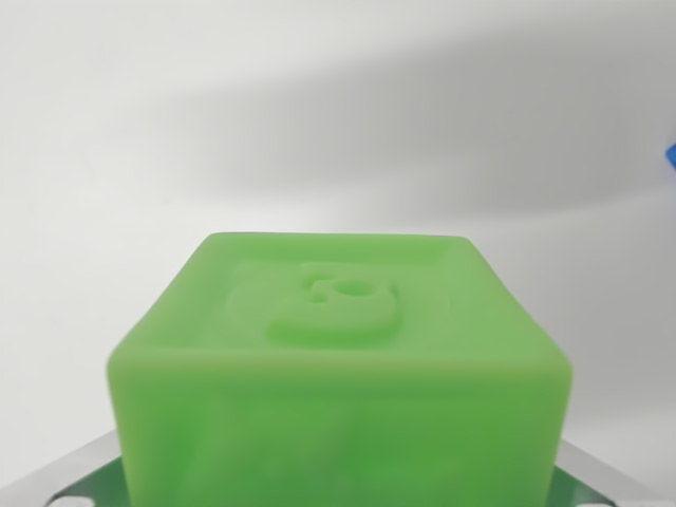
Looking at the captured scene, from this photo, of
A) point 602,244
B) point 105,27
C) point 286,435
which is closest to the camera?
point 286,435

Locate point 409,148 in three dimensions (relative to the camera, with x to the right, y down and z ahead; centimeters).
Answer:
(2.8, -4.7, 23.6)

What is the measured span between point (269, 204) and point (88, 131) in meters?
0.084

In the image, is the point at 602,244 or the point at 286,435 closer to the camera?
the point at 286,435

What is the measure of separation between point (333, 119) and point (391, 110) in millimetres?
25

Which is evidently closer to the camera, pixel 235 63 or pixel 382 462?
pixel 382 462

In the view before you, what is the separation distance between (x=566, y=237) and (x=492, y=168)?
4.8 centimetres

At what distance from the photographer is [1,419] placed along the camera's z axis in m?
0.275

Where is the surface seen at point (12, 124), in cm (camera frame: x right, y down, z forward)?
(-14.5, -5.7, 23.4)

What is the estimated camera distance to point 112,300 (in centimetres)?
25.7

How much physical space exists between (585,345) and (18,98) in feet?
0.927

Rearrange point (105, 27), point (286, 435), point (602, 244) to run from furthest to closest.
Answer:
point (602, 244) > point (105, 27) > point (286, 435)

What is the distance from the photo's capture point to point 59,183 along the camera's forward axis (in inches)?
9.51

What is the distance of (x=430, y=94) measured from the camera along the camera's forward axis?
0.755 ft

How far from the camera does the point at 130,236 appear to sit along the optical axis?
249 millimetres

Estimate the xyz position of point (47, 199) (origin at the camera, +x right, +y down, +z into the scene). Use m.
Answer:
(-0.135, -0.025, 0.243)

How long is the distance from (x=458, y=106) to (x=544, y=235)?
0.071 metres

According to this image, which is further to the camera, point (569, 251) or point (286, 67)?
point (569, 251)

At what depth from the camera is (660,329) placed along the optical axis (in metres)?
0.260

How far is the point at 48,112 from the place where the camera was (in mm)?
233

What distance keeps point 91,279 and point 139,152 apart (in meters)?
0.066

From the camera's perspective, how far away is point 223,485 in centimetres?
7.7

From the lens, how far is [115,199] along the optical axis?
0.244 metres
